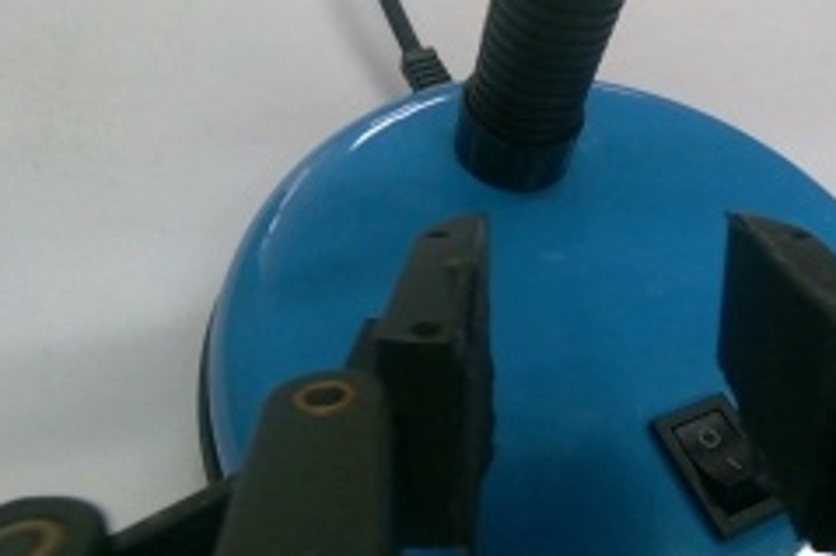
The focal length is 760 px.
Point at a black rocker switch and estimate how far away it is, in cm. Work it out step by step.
Position in the image: (697, 431)
Edges: (687, 405), (748, 527)
Apparent size = √((748 − 687)² + (527 − 405)²) = 136 px
Real size ≈ 2.1 cm
Depth = focal length × real size / apparent size = 760 × 2.1 / 136 = 11.7 cm
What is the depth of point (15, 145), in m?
0.167
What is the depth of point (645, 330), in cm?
13.4
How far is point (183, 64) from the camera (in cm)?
19.3
